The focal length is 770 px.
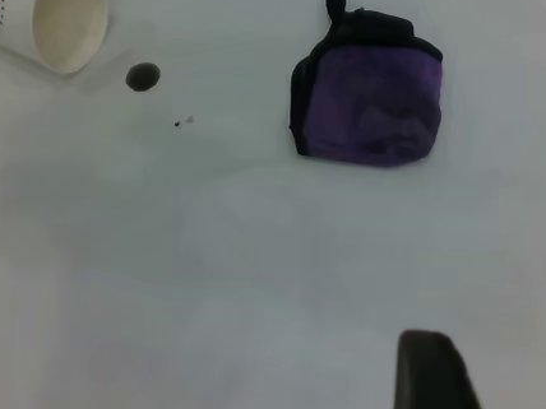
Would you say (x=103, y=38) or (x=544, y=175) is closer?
(x=544, y=175)

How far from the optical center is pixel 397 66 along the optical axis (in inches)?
22.73

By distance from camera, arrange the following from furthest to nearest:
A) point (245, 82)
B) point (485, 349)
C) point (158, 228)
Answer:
point (245, 82) → point (158, 228) → point (485, 349)

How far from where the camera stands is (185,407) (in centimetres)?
48.4

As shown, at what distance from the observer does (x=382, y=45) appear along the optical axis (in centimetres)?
59.2

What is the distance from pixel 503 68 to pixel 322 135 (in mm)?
159

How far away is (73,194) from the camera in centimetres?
57.0

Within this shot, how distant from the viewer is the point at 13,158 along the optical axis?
591 mm

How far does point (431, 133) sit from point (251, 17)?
198 mm

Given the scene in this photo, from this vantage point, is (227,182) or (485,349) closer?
(485,349)

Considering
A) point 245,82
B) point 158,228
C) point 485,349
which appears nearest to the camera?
point 485,349

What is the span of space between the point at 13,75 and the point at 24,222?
145mm

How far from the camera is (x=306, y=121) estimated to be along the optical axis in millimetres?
568

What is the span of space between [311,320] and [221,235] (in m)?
0.09

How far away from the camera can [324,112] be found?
0.57 metres

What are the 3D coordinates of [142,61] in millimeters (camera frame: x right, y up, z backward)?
(-108, 118, -634)

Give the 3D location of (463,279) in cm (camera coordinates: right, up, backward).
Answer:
(12.5, -4.9, -51.7)

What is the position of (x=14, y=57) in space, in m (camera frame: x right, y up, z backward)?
(-0.217, 0.124, -0.644)

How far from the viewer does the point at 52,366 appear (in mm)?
503

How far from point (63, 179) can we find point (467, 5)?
1.165 feet

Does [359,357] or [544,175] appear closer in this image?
[359,357]

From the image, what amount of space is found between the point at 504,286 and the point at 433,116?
128 mm

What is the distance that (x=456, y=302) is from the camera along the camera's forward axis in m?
0.51
